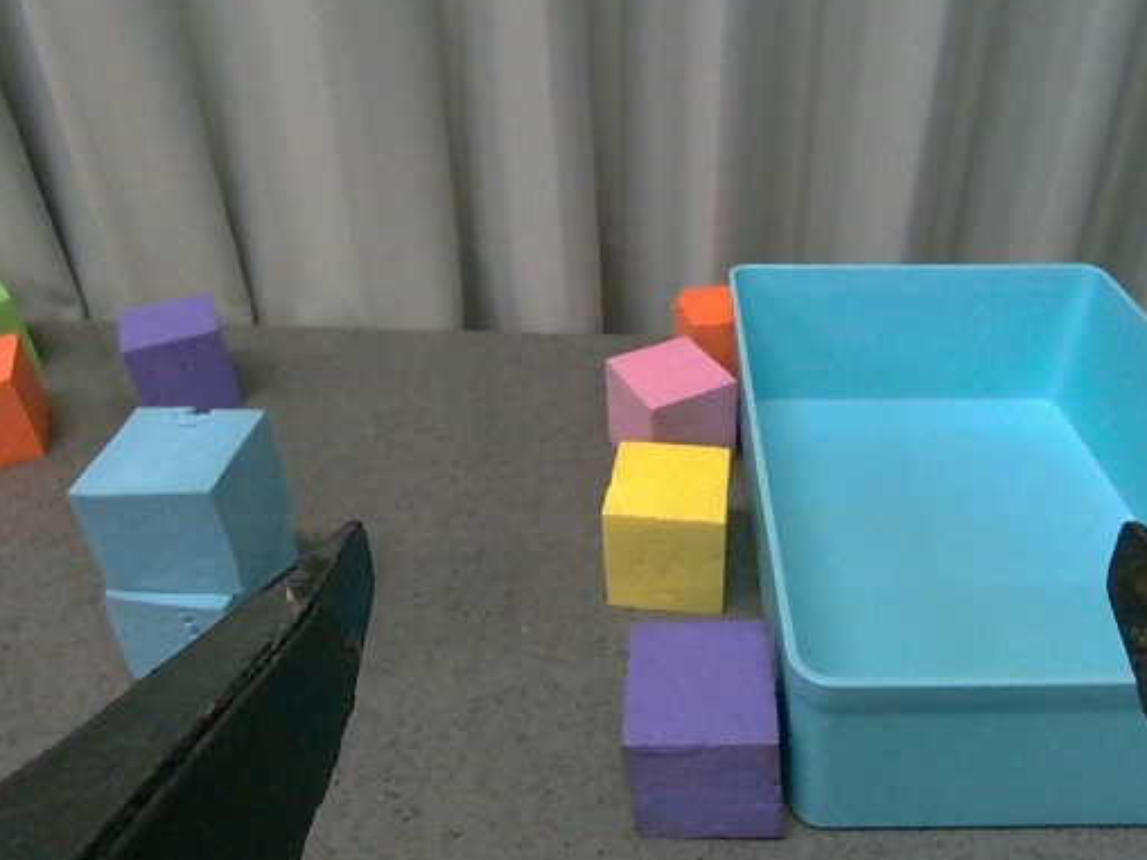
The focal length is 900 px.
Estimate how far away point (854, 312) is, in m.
0.598
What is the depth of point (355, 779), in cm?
38.2
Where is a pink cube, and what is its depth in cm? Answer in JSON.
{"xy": [671, 396], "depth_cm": 52.2}
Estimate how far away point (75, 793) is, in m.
0.062
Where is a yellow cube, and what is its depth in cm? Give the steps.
Location: (664, 504)
Edge pixels: (660, 608), (668, 446)
Size in pixels = √((668 − 660)² + (608 − 446)²) = 162 px
True size ≈ 8.2 cm
Distance from the camera = focal length × true size / size in pixels = 900 × 8.2 / 162 = 45.6 cm
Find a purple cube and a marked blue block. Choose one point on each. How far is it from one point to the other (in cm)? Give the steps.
Purple cube: pixel (701, 707), depth ≈ 34.2 cm
Marked blue block: pixel (184, 502), depth ≈ 37.4 cm
Offset across the image ≈ 22.6 cm
Depth offset = 37.4 − 34.2 = 3.2 cm
Distance = √(offset across the image² + depth offset²) = √(22.6² + 3.2²) = 22.8 cm
